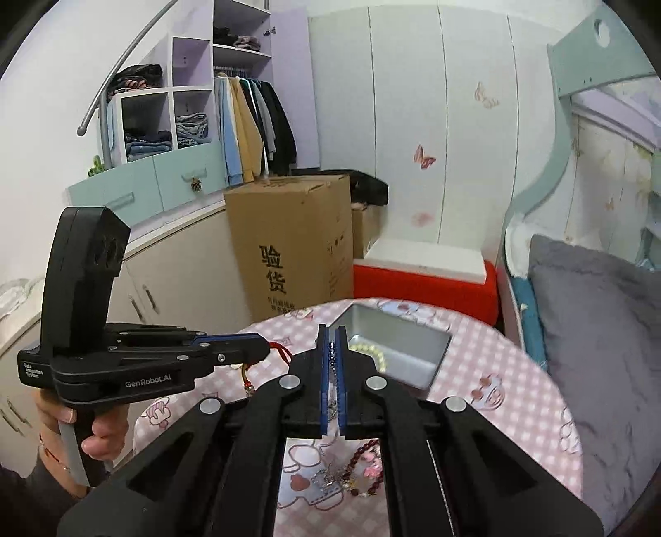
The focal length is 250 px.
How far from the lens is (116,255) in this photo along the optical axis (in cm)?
13.3

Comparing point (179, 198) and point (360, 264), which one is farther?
point (360, 264)

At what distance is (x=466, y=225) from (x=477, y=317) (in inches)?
20.17

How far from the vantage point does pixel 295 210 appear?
0.849 metres

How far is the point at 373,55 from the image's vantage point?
101.1 cm

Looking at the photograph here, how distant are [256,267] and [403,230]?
2.840ft

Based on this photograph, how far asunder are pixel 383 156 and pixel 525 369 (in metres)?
1.279

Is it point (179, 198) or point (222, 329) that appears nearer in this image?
point (179, 198)

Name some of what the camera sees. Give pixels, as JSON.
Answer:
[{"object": "dark bead bracelet", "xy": [364, 455]}, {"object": "red cord bracelet", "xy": [283, 354]}]

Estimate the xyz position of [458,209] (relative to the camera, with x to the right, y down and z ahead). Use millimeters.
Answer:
(705, -326, 1248)

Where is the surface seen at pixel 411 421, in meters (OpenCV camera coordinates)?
(0.023, 0.043, 0.060)

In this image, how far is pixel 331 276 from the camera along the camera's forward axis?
1011mm

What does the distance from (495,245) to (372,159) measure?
85.6cm

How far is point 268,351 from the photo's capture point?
0.176 metres

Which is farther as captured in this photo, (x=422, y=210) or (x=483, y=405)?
(x=422, y=210)

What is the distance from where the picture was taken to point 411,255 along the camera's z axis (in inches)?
50.22

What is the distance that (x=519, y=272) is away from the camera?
0.942 m

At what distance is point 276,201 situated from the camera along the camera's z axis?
86.0 centimetres
